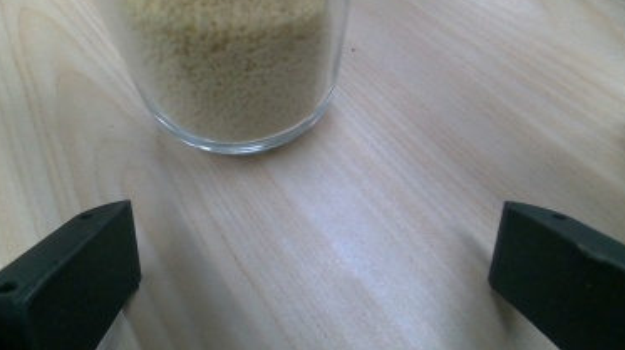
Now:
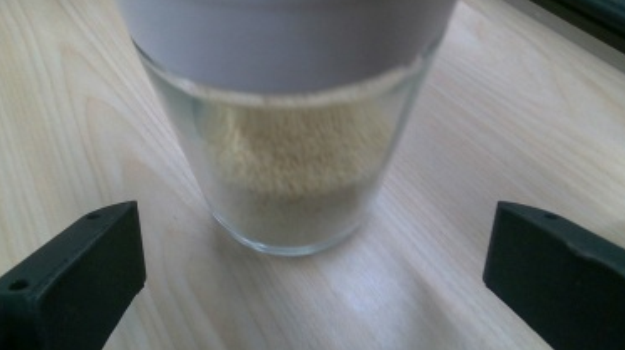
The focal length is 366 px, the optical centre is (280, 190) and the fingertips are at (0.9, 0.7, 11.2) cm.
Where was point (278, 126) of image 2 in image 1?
out of view
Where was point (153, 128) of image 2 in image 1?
[94, 37]
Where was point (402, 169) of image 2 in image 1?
[368, 77]
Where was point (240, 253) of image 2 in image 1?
[182, 159]
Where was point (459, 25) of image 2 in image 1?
out of view
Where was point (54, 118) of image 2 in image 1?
out of view
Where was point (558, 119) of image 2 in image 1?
[539, 30]
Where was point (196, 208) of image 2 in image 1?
[137, 116]
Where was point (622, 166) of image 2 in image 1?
[607, 76]
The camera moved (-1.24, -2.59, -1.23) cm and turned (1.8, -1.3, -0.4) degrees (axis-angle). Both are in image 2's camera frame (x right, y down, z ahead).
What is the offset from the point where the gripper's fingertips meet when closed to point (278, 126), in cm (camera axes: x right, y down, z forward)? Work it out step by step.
Same point in image 1: out of view, so can't triangulate
Depth ≈ 7.5 cm
Right of the camera = (x - centre x) * depth / focal length = (278 - 280) * 7.5 / 366 = 0.0 cm
Down from the camera = (y - centre y) * depth / focal length = (126 - 190) * 7.5 / 366 = -1.3 cm
From the fingertips = (right, down, depth) - fingertips = (0.0, -1.3, 7.5) - (0.9, 0.7, 11.2) = (-0.9, -2.0, -3.7) cm
Between the fingers? no
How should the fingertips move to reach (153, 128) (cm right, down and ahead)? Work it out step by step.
Same point in image 1: (94, 37)
Lens distortion: small
Corrected for the turn = (94, 37) rotated by (-1.8, 1.3, 0.4) degrees = (108, 51)
Shift in y = 51 - 128 = -77 px
Pixels from centre = 51 - 190 = -139 px
Depth = (focal length * move down - pixels from centre * move ahead) / shift = (366 * (-2.59) - (-139) * (-1.23)) / (-77) = (-947.94 - 170.97) / (-77) = -1118.91 / (-77) = 14.5 cm
Right of the camera = (x - centre x) * depth / focal length = (153 - 280) * 14.5 / 366 = -5.0 cm
Down from the camera = (y - centre y) * depth / focal length = (128 - 190) * 14.5 / 366 = -2.5 cm
From the fingertips = (right, down, depth) - fingertips = (-5.0, -2.5, 14.5) - (0.9, 0.7, 11.2) = (-5.9, -3.2, 3.3) cm
Between the fingers? no
